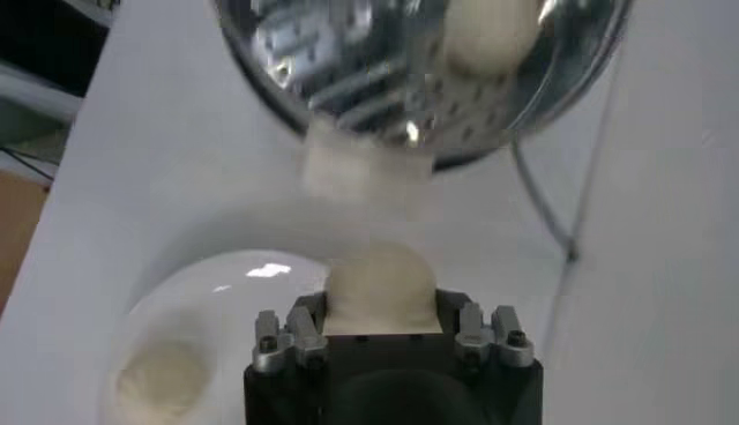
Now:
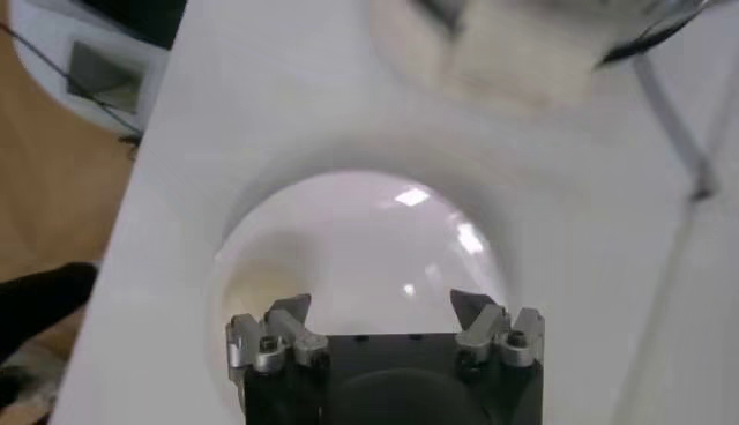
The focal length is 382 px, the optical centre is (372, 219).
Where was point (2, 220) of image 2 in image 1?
out of view
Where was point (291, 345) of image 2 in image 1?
on the gripper
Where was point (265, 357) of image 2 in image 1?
on the gripper
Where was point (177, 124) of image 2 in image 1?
[77, 204]
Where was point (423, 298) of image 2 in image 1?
hidden
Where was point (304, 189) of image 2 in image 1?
[204, 267]
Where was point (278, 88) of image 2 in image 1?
[182, 167]
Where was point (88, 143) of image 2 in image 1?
[10, 193]
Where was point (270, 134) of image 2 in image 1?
[174, 212]
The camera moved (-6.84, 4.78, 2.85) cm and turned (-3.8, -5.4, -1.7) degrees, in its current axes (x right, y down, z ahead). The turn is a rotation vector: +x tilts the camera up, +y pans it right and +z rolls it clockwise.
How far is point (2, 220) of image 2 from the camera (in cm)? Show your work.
In image 1: out of view, so can't triangulate
Estimated depth ≈ 111.0 cm
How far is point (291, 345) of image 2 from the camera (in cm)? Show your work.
In image 1: it moves with the camera, so can't triangulate
Estimated depth ≈ 15.8 cm
